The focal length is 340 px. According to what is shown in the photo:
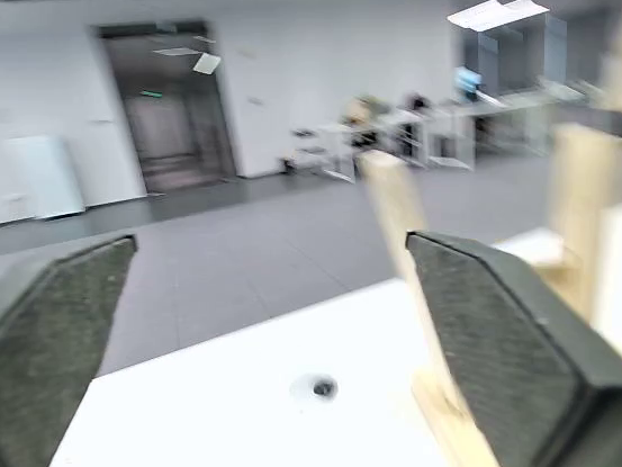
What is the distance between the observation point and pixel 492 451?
0.069m

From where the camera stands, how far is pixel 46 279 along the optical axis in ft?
0.206

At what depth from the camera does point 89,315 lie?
0.075 m

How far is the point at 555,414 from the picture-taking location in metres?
0.055

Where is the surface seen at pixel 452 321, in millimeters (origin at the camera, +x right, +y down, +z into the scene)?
(32, 20, 80)

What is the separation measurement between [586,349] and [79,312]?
0.094m

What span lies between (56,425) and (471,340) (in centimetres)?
8.8

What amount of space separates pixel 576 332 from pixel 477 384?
0.075 ft

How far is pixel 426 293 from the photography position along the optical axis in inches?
3.63

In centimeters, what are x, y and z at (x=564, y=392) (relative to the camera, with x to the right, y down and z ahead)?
(3.8, 2.4, 5.4)

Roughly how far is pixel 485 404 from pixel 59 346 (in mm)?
86

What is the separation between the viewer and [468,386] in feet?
0.247

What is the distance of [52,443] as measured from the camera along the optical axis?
0.066 metres

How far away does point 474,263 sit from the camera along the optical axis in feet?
0.238
